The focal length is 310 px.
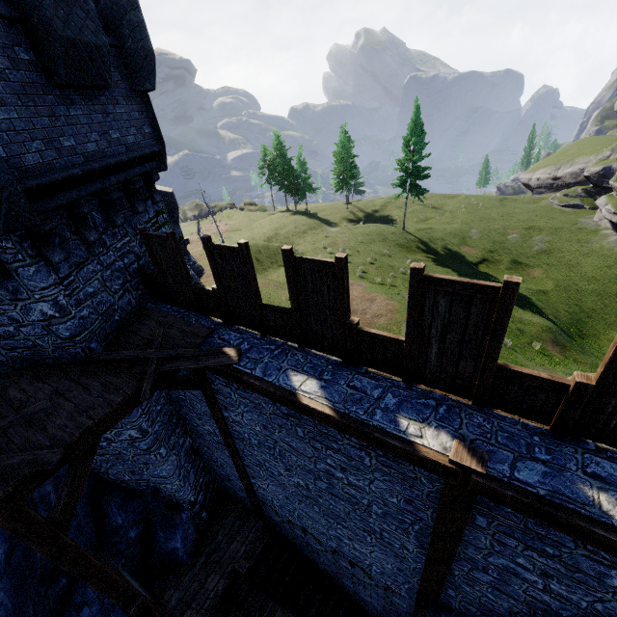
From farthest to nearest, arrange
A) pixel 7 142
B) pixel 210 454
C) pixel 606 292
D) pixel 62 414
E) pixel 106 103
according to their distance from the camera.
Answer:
pixel 606 292
pixel 210 454
pixel 106 103
pixel 62 414
pixel 7 142

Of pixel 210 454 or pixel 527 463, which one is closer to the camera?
pixel 527 463

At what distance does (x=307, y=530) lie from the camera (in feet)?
28.4

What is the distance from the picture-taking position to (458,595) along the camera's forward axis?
578cm

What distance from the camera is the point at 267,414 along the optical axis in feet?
19.9

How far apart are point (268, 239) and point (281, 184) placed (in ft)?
69.1

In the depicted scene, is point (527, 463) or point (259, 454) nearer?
point (527, 463)

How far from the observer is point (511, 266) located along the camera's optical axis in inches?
1432

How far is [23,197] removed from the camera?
176 inches

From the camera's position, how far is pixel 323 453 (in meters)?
5.68

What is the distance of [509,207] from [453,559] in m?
55.6

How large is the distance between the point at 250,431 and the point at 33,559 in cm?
478

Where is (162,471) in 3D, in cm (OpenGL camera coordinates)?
(-403, -451, -851)

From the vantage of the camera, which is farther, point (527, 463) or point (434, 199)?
point (434, 199)

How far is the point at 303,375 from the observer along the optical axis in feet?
17.5

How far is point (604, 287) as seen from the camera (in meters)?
31.5

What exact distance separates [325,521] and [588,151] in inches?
2659

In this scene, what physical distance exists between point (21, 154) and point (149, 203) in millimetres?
4064

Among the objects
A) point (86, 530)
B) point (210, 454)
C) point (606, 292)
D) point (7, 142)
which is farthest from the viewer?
point (606, 292)

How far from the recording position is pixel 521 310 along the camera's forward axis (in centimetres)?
2864

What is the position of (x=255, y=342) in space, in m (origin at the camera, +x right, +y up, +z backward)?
(-1.06, -0.69, -6.24)

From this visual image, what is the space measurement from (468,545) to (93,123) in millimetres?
9963

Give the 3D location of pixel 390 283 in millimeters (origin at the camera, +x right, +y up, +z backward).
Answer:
(7903, 2357, -29578)
